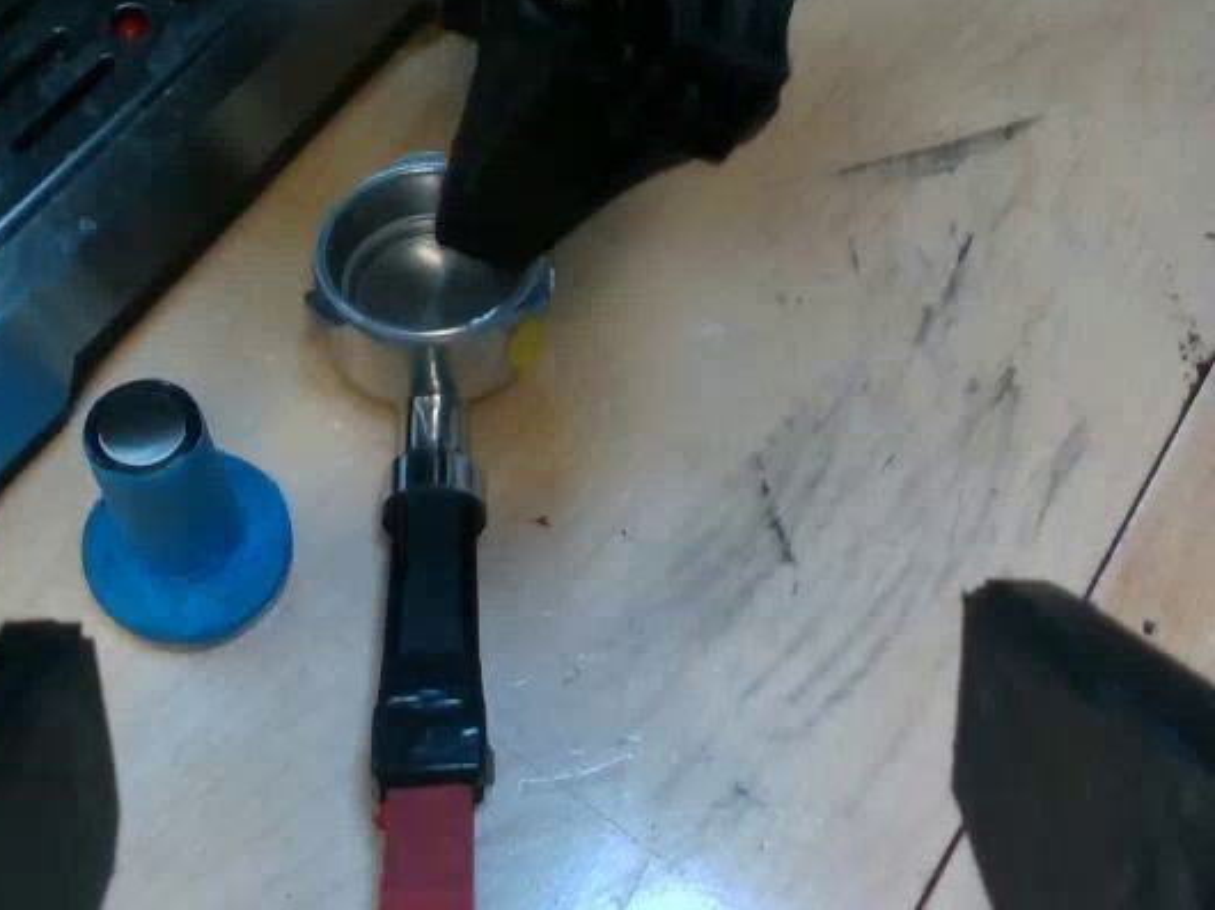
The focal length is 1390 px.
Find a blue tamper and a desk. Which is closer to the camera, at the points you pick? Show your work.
Blue tamper: at (184, 510), depth ≈ 30.4 cm
Desk: at (851, 404), depth ≈ 37.9 cm
Comparison: 30.4 < 37.9
Closer to the camera: blue tamper
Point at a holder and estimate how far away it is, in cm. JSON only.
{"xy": [427, 464], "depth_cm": 34.0}
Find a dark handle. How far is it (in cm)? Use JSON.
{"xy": [432, 590], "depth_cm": 32.3}
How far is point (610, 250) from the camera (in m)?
0.401
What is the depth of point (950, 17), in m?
0.450
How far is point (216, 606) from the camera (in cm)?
33.1
